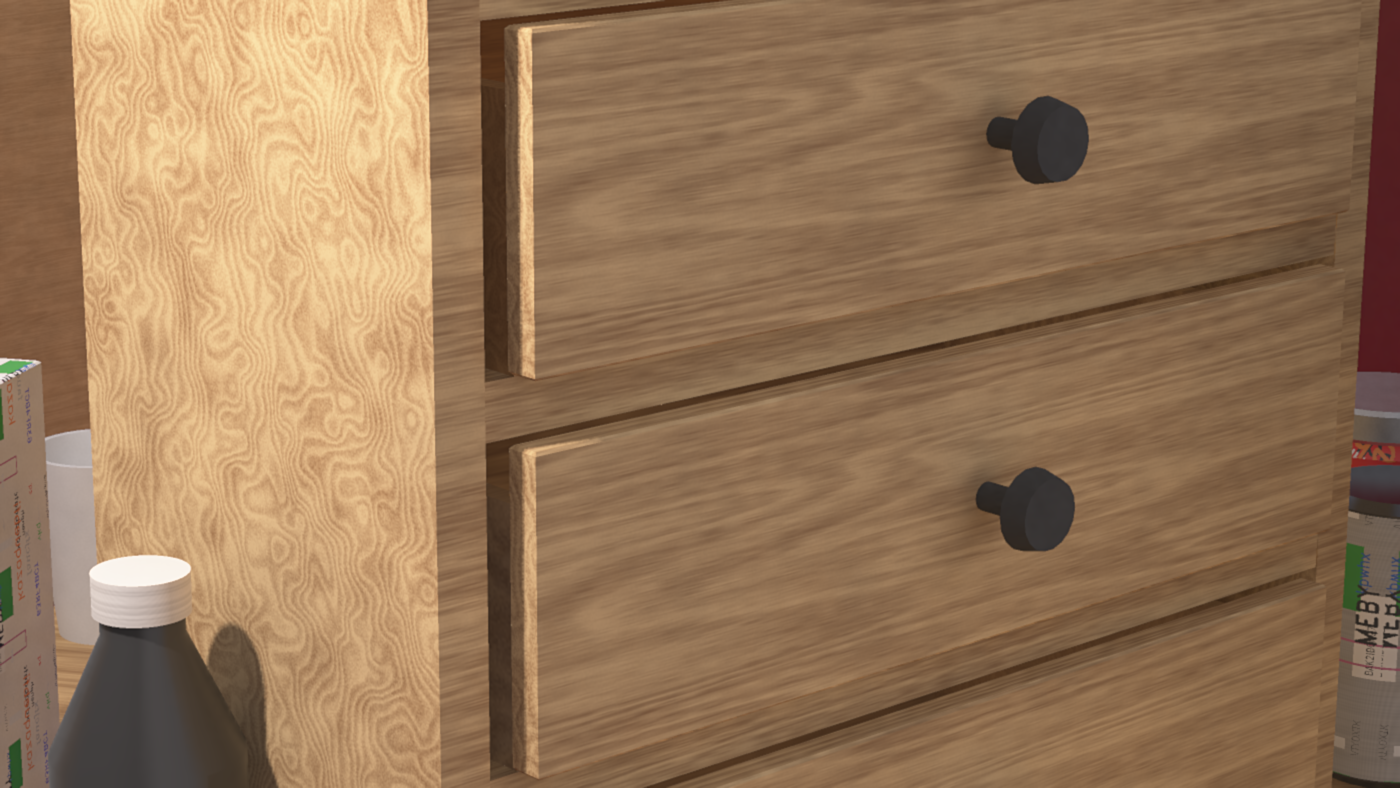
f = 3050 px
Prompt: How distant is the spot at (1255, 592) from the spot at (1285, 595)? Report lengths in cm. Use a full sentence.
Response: The estimated distance from the spot at (1255, 592) to the spot at (1285, 595) is 5.1 centimetres.

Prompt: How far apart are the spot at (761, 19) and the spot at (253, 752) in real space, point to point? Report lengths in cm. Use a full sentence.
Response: The Euclidean distance from the spot at (761, 19) to the spot at (253, 752) measures 27.9 centimetres.

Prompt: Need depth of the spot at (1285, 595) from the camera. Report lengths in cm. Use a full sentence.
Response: Seen from the camera, the spot at (1285, 595) lies at a depth of 112.1 centimetres.

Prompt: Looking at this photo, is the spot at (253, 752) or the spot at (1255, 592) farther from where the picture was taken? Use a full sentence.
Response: In this photo, of the spot at (253, 752) and the spot at (1255, 592), the more distant one is the spot at (1255, 592).

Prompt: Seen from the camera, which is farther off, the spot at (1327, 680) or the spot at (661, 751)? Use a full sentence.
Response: Depth comparison of the spot at (1327, 680) and the spot at (661, 751): the farther is the spot at (1327, 680).

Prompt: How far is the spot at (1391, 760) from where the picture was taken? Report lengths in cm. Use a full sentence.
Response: The spot at (1391, 760) has a depth from the camera of 124.3 centimetres.

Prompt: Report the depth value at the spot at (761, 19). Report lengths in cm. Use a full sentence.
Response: Seen from the camera, the spot at (761, 19) lies at a depth of 88.7 centimetres.

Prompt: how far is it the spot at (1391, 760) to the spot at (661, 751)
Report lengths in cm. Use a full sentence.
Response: The distance from the spot at (1391, 760) to the spot at (661, 751) is 42.7 centimetres.

